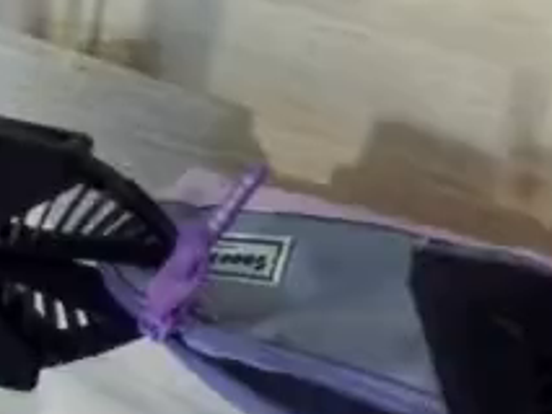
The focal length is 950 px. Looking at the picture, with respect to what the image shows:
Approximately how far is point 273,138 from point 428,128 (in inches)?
2.56

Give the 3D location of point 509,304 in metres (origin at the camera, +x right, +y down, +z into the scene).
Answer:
(0.040, 0.017, 0.167)

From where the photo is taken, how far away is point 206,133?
1.332ft

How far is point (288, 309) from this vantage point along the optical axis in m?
0.317

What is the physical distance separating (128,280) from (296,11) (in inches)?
5.12

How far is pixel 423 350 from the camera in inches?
11.42

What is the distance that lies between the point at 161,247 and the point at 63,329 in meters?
0.045

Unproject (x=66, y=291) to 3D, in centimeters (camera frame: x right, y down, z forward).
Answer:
(-7.3, 2.9, 32.3)

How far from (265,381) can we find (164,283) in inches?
1.76

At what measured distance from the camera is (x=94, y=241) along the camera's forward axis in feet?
1.064

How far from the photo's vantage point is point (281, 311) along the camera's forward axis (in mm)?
317

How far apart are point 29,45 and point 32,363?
181mm

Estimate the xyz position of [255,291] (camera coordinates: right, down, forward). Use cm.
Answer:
(-0.8, 2.9, 32.5)

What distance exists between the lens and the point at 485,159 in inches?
13.98

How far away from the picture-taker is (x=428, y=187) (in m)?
0.366

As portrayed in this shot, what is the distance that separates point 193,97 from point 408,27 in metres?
0.098

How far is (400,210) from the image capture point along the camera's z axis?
0.373m

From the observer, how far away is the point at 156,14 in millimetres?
407
